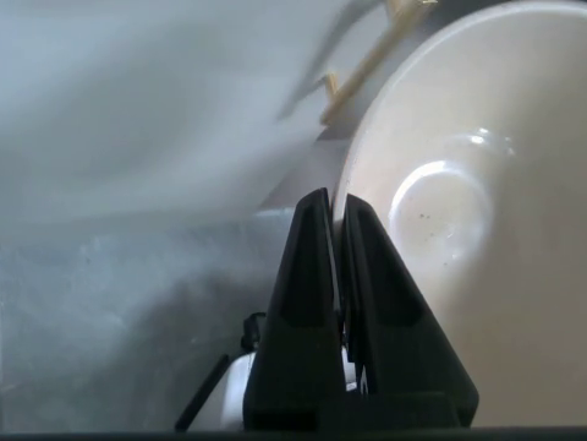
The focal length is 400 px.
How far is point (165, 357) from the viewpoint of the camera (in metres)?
0.762

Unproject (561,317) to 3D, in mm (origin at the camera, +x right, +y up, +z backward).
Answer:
(115, -42, -166)

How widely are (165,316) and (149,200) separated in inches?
12.32

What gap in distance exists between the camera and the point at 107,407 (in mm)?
710

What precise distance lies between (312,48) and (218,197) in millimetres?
355

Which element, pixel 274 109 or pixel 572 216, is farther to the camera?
pixel 274 109

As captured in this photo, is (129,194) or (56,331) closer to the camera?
(129,194)

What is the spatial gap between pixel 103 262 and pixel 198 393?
1.089ft

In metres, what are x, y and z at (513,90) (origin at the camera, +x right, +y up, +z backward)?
(0.088, 0.052, -0.156)

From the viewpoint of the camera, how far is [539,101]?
0.519 feet

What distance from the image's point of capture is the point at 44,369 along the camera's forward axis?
27.03 inches

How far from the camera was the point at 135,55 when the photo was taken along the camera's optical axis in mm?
260

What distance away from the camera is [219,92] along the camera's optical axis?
1.061 feet

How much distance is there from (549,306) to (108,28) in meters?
0.272

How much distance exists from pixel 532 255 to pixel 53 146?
372 millimetres

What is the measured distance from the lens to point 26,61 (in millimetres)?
246

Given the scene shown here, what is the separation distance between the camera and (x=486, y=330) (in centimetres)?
17.4

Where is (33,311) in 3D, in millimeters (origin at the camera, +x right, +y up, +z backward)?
(-449, -158, -696)

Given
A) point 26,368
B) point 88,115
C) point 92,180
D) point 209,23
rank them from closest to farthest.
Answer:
point 209,23, point 88,115, point 92,180, point 26,368

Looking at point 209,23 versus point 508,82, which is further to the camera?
point 209,23

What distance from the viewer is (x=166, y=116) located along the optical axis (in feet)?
1.125

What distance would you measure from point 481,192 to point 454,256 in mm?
31

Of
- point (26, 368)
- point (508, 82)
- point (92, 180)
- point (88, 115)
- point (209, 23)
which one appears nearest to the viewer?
point (508, 82)
